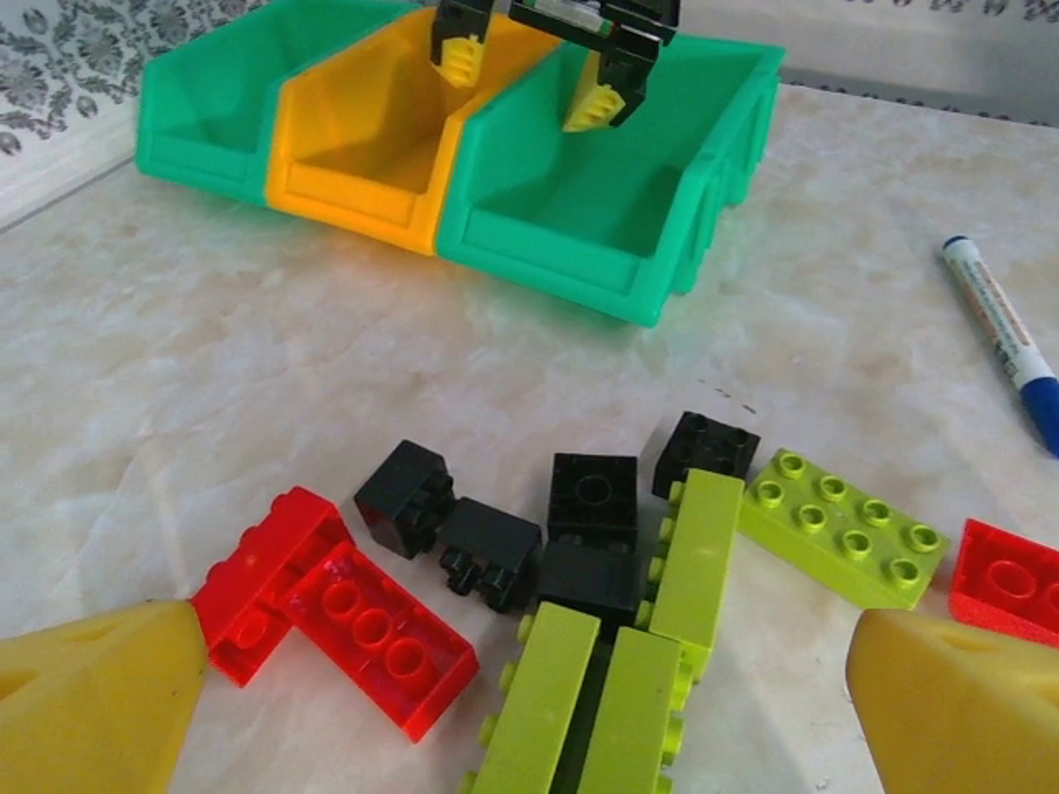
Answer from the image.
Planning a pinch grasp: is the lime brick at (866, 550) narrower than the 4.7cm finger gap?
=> yes
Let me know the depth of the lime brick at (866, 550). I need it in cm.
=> I'd say 21.5cm.
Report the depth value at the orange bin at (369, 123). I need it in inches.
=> Looks like 16.4in.
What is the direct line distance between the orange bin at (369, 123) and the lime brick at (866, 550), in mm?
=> The distance is about 370mm.
